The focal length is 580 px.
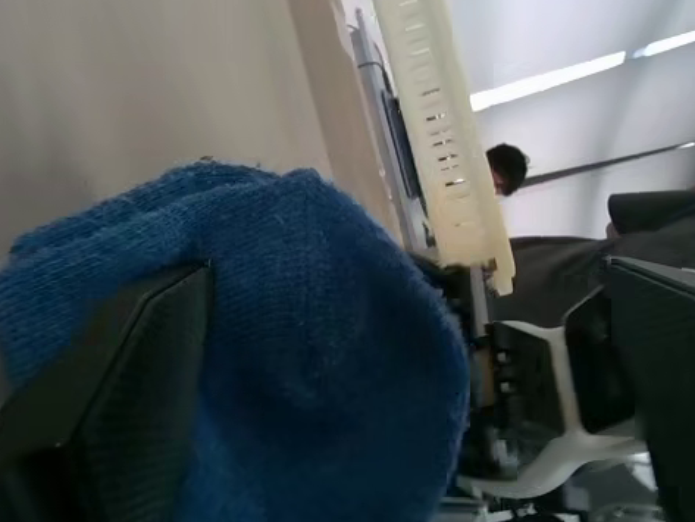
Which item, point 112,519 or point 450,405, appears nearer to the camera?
point 112,519

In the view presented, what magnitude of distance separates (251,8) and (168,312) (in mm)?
243

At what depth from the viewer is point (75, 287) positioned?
0.090 metres

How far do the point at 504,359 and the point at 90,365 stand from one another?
183mm

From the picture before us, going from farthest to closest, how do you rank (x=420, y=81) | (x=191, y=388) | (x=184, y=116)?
(x=420, y=81) → (x=184, y=116) → (x=191, y=388)

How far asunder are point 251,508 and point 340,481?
0.017 meters

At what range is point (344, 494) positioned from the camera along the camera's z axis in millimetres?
111

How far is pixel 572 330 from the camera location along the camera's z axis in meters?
0.210

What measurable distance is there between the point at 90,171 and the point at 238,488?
0.072m

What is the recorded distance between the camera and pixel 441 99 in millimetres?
385

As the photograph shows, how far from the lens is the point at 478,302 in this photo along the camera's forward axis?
243mm

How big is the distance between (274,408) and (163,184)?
0.046 metres

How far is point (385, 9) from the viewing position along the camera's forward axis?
391mm

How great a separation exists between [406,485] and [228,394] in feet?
0.123

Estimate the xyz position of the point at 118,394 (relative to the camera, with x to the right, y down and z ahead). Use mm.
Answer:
(-26, 15, 66)

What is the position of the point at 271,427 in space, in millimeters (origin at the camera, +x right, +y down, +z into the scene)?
(-14, 31, 110)

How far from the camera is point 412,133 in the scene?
1.324ft

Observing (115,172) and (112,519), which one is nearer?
(112,519)

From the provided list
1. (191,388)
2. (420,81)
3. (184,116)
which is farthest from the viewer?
(420,81)

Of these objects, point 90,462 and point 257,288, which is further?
point 257,288

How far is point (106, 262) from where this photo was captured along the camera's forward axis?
93 millimetres

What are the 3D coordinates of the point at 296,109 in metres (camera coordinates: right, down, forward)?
(-0.029, -0.086, 0.325)

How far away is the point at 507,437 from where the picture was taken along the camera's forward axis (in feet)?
0.725
